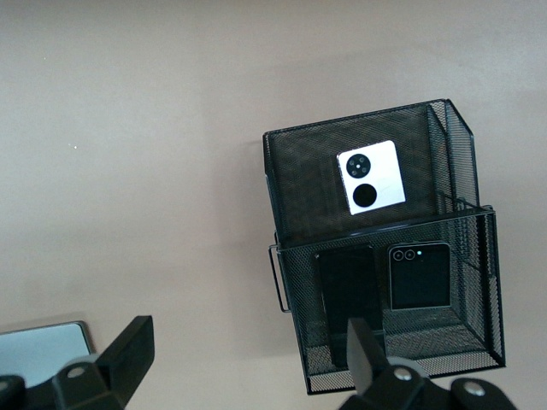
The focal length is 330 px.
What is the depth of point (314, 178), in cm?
51.6
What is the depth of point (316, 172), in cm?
51.4
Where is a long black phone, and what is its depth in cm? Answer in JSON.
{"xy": [349, 291], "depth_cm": 40.8}
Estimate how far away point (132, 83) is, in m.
0.50
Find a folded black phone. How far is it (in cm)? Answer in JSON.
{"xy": [419, 275], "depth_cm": 39.5}
